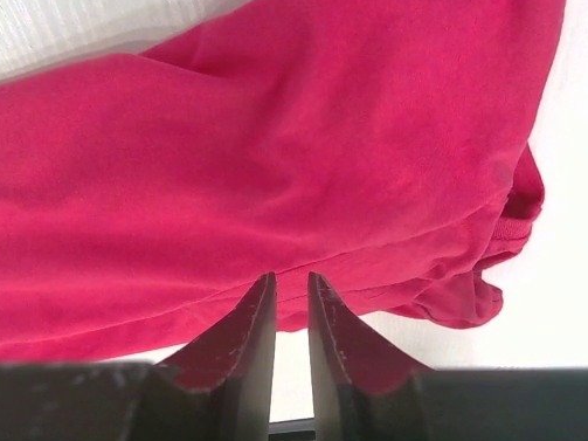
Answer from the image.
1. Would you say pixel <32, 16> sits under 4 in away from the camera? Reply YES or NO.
NO
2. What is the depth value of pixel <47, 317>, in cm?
I'd say 23 cm.
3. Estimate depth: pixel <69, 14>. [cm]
Approximately 17 cm.
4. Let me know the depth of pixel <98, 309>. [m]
I'd say 0.23 m.
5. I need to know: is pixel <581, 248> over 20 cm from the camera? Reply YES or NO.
YES
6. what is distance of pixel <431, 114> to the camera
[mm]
174 mm from the camera.
